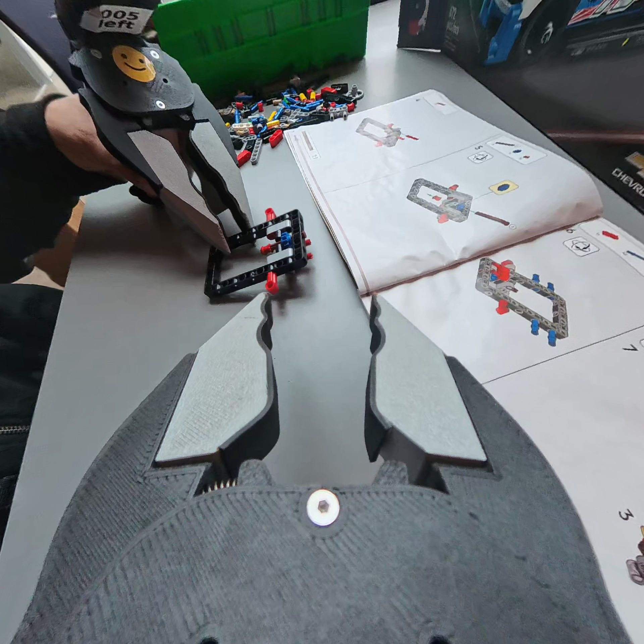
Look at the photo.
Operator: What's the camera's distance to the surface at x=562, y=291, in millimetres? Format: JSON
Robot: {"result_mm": 177}
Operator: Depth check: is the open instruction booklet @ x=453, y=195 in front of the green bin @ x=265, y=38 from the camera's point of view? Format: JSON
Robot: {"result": true}
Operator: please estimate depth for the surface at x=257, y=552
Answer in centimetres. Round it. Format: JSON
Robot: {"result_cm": 4}
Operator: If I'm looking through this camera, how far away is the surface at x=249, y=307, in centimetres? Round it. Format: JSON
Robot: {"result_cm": 12}
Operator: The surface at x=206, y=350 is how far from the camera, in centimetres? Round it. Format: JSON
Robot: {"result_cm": 9}
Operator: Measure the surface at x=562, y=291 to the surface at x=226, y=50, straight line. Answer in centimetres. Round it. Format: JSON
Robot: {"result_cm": 48}
